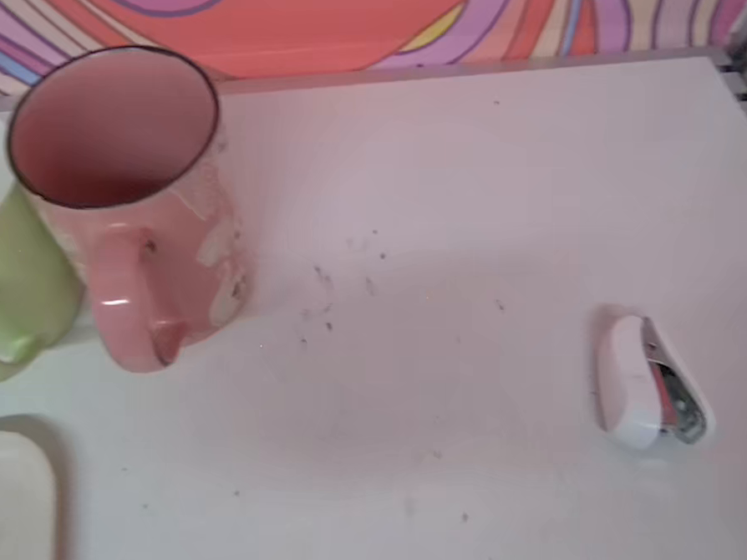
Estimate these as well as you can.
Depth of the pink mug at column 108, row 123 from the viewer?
The camera sees the pink mug at column 108, row 123 at a depth of 26.0 centimeters.
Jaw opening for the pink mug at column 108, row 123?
For the pink mug at column 108, row 123, the width is 6.4 centimeters.
